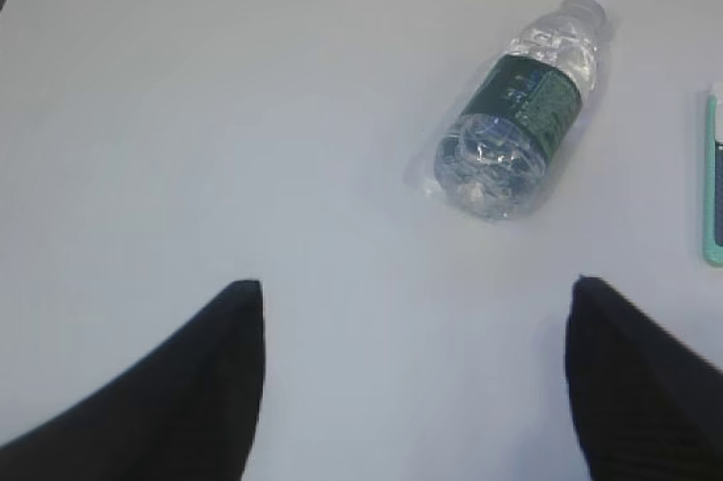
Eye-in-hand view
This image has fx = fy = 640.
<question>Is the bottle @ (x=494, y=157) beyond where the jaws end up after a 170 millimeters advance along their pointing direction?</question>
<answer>Yes.</answer>
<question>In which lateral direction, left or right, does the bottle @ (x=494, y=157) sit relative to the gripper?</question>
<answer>Right.</answer>
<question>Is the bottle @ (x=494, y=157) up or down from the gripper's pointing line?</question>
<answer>Down.</answer>
